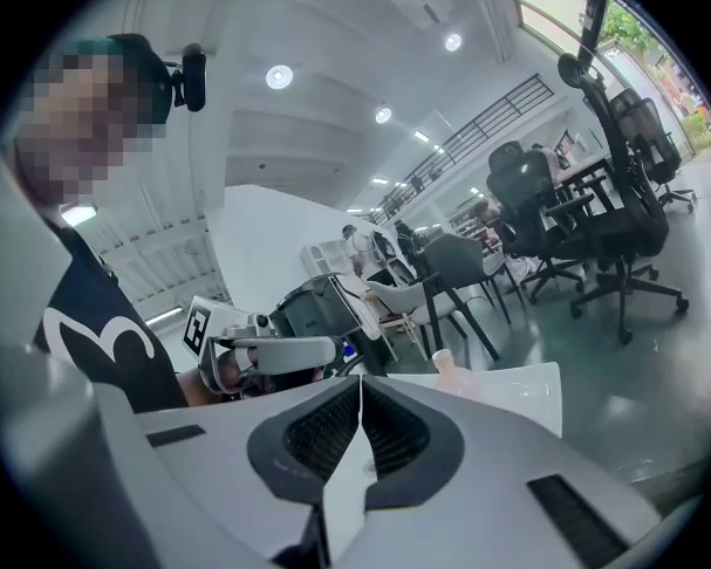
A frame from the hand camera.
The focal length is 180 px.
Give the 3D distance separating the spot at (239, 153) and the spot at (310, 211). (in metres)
2.826

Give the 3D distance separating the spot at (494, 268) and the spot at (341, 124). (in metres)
5.567

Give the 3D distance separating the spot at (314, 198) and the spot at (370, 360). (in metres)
7.038

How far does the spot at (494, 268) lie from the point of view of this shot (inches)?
42.6

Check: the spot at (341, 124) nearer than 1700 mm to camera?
No.

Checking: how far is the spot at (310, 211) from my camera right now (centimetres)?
347.1

